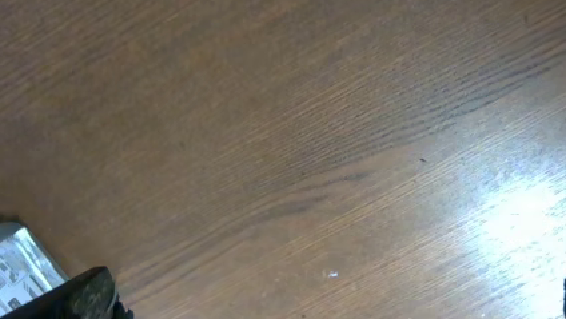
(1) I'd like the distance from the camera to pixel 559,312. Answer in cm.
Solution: 35.6
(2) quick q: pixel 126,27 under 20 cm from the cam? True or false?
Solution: False.
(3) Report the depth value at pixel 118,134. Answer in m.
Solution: 0.325
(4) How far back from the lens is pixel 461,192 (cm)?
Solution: 32.9
